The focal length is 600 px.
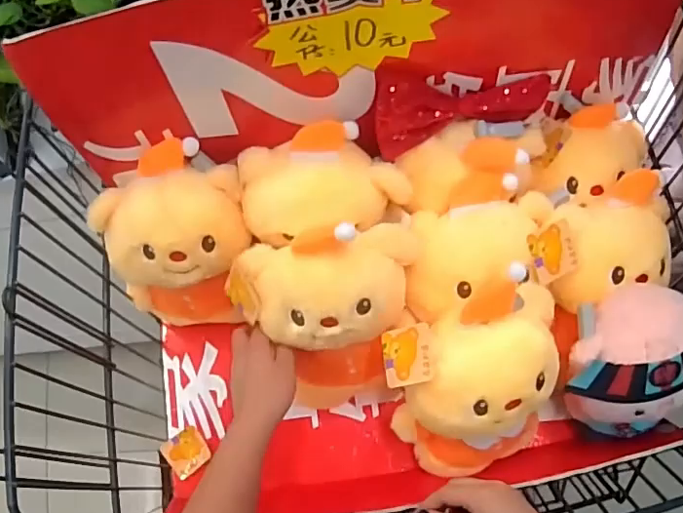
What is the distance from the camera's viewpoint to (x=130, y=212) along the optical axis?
0.546 metres

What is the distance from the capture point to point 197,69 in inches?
18.23

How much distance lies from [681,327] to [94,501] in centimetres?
155.6

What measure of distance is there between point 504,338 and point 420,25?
0.262 metres

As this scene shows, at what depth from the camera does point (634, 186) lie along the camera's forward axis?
1.805ft

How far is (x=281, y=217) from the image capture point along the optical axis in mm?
547

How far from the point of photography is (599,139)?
579 mm

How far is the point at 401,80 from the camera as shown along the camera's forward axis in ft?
1.691

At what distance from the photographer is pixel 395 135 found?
1.768ft

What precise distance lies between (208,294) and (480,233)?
289 mm

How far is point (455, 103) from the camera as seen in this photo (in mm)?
539

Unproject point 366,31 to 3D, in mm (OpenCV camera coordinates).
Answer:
(22, -178, 453)

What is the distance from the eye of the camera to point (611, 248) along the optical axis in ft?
1.768

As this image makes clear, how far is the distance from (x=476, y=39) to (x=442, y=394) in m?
0.393

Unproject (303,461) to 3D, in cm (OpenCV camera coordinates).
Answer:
(-3.9, 22.5, 63.2)

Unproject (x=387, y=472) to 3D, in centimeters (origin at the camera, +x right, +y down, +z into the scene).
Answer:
(5.4, 23.5, 62.9)
